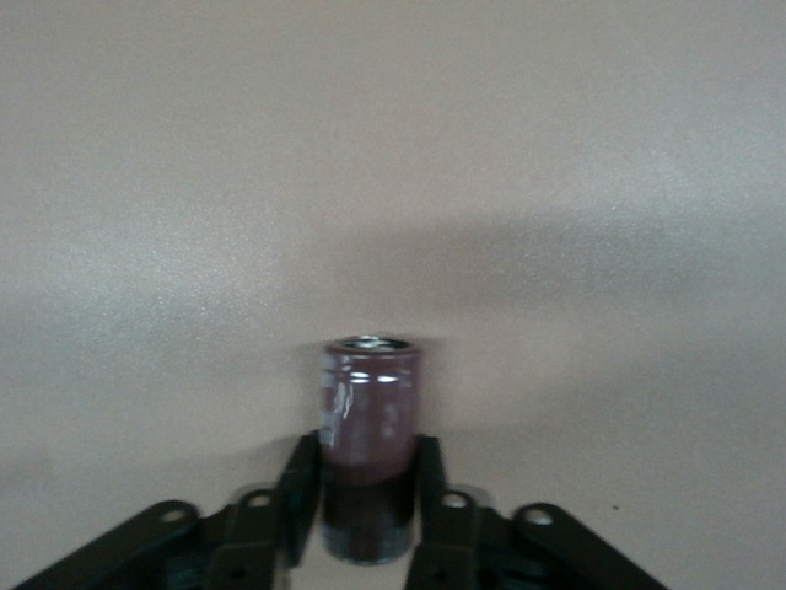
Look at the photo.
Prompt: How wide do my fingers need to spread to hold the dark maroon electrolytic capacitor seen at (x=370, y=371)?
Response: 2.8 cm

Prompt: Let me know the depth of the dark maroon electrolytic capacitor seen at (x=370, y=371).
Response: 13.4 cm

